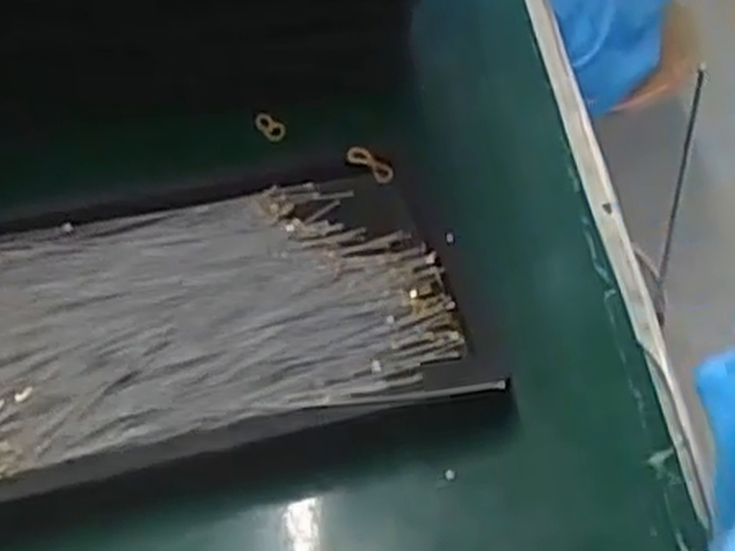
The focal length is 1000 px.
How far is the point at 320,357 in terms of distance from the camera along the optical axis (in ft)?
1.238

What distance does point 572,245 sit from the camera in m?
0.440

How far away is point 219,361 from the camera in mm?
374

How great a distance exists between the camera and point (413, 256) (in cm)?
41.0

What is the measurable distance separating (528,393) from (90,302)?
0.568 ft

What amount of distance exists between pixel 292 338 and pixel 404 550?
0.303ft

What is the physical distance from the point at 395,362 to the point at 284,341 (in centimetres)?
4.2

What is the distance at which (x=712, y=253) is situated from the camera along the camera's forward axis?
4.169 feet

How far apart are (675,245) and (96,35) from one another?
91.8cm

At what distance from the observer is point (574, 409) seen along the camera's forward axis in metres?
0.375

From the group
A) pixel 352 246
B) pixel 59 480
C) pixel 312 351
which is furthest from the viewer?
pixel 352 246

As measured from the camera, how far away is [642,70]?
1.069 metres

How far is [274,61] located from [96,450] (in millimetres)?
261

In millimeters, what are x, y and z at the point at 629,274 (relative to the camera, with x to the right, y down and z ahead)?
(115, 0, 431)

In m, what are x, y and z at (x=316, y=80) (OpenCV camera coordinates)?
(-0.026, -0.106, 0.560)

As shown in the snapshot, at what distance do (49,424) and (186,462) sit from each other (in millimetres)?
51

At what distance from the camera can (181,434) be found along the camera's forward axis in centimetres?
35.3

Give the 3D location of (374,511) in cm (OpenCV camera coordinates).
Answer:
(0.3, 8.3, 34.7)

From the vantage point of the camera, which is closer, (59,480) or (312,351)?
(59,480)

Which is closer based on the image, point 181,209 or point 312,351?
point 312,351

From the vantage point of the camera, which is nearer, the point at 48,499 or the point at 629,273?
the point at 48,499

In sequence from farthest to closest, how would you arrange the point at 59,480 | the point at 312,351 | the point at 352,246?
the point at 352,246
the point at 312,351
the point at 59,480

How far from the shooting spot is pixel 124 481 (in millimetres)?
346
